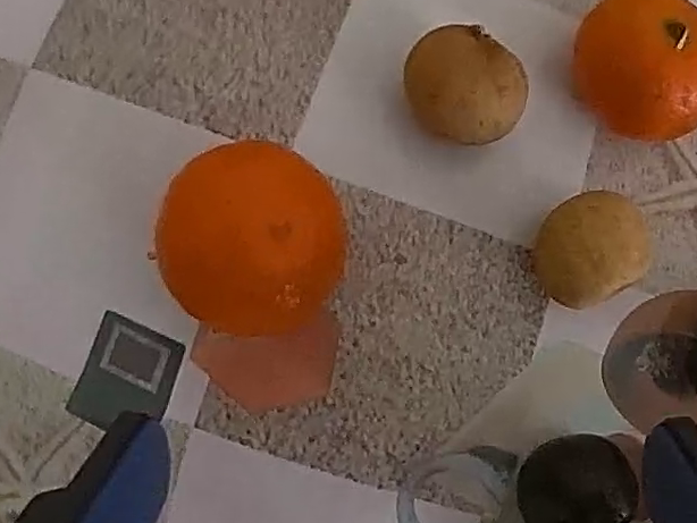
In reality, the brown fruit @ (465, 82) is 2.7 cm wide.
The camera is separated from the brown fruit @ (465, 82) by 14.0 cm.
